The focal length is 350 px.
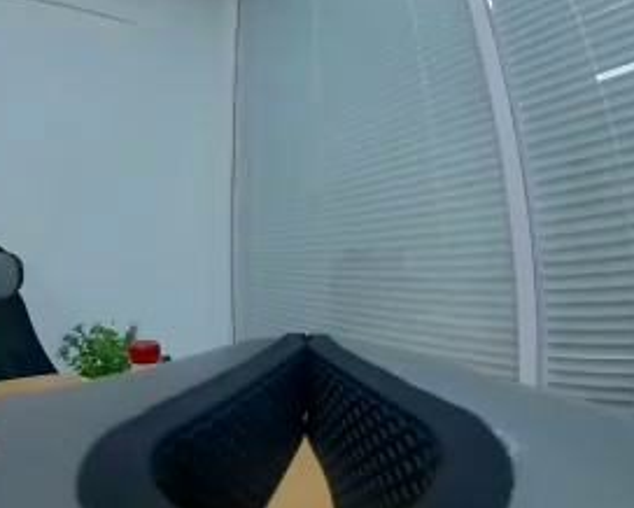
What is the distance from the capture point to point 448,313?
0.677 metres

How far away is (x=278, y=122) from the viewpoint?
1104 mm

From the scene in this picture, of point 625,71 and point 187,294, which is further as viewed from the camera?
point 187,294

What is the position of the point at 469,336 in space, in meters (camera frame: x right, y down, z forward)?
(0.283, 0.162, 0.645)

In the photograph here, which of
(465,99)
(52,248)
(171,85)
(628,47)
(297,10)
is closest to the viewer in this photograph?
(628,47)

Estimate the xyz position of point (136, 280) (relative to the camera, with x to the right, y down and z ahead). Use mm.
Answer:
(-704, 126, 1313)

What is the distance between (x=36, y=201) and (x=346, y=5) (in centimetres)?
128.1

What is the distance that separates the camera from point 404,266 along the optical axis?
75.5 centimetres

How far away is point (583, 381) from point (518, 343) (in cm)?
12.3

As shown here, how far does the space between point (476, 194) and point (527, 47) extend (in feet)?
0.923

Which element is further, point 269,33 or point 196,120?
point 196,120

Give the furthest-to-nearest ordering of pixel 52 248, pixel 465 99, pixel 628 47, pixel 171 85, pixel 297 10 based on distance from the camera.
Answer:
pixel 171 85
pixel 52 248
pixel 297 10
pixel 465 99
pixel 628 47

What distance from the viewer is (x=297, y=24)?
100.7cm

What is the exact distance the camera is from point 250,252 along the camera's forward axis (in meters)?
1.272

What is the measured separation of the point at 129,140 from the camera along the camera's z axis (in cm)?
128.4

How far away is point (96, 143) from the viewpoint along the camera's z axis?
121.1cm

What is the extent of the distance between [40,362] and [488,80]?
5.068 feet

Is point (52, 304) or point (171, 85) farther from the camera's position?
point (171, 85)

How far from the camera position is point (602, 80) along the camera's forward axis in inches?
16.14

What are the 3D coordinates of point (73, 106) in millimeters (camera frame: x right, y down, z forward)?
(-982, -548, 1145)

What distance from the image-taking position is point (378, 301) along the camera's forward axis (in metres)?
0.814

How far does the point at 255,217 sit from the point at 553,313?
0.961 m
